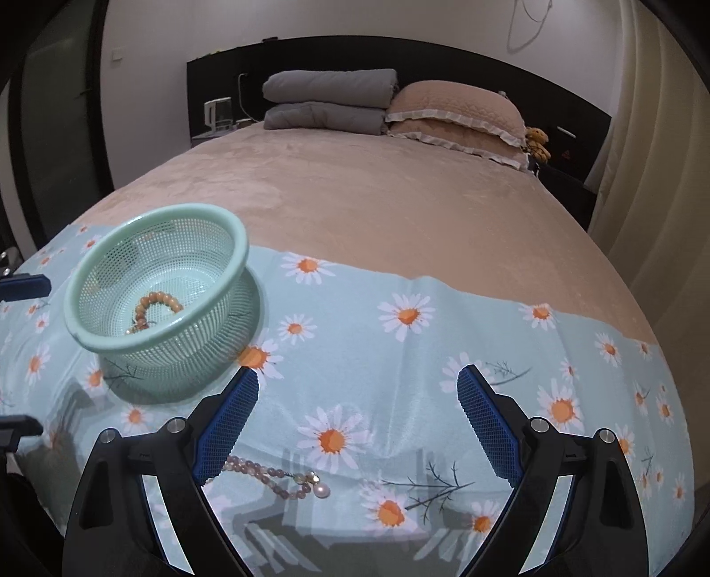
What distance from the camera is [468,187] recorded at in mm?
622

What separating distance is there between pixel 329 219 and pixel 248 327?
0.752 ft

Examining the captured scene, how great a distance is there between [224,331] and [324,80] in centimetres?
124.0

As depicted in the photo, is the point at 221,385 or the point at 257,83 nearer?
the point at 221,385

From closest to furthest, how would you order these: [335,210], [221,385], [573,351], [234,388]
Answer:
[234,388] < [221,385] < [573,351] < [335,210]

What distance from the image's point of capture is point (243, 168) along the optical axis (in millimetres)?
608

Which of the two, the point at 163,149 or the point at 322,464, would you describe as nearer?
the point at 322,464

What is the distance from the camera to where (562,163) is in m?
1.136

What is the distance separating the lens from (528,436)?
0.063m

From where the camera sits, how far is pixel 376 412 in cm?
20.5

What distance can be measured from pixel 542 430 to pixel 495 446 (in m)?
0.017

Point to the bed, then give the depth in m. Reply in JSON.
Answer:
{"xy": [376, 195], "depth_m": 0.505}

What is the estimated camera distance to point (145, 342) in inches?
5.69

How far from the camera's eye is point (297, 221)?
404mm

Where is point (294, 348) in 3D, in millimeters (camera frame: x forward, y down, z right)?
(246, 49, -55)

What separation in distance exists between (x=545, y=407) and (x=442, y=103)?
48.92 inches

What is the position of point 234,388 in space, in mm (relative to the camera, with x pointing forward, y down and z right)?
(93, 35, -46)

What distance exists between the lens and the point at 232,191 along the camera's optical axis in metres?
0.486
